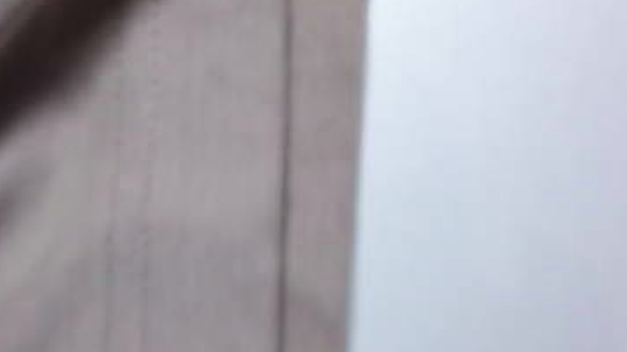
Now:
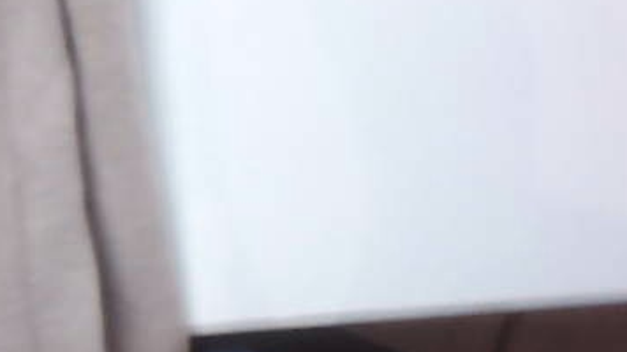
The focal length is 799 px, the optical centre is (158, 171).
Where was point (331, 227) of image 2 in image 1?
out of view
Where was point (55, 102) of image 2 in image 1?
out of view
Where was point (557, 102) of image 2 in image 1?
out of view
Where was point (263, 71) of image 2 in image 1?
out of view
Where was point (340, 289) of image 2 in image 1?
out of view
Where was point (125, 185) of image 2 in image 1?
out of view
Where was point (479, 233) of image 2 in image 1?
out of view
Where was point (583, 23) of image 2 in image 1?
out of view
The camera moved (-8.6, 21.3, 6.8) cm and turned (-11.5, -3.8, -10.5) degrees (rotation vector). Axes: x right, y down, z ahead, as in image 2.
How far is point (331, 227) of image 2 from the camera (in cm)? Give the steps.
Same point in image 1: out of view, so can't triangulate
Depth by eye: about 10.5 cm
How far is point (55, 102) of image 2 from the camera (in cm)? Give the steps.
Same point in image 1: out of view, so can't triangulate
Depth by eye: about 12.0 cm
